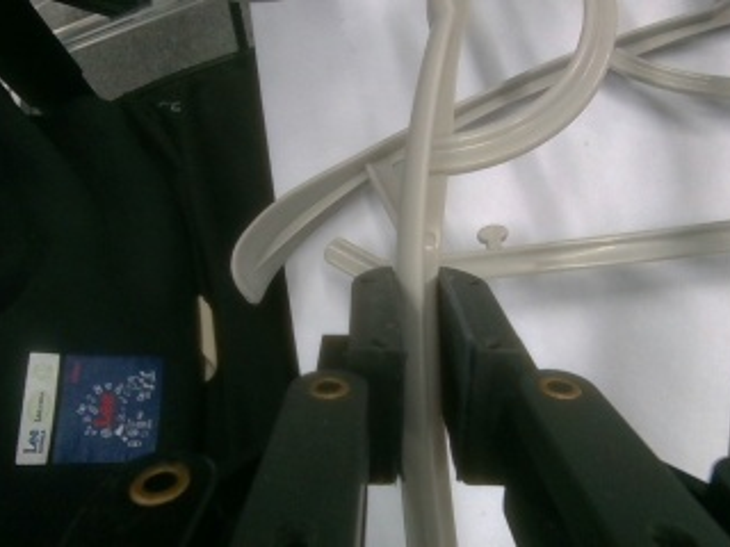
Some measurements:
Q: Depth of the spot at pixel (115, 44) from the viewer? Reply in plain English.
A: That's 128.5 cm.
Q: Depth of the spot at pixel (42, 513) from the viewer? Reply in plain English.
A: That's 22.4 cm.
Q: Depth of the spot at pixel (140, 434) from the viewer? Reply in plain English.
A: That's 24.9 cm.
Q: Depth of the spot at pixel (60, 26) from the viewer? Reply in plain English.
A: That's 136.0 cm.
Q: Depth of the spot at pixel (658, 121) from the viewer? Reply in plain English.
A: That's 19.0 cm.
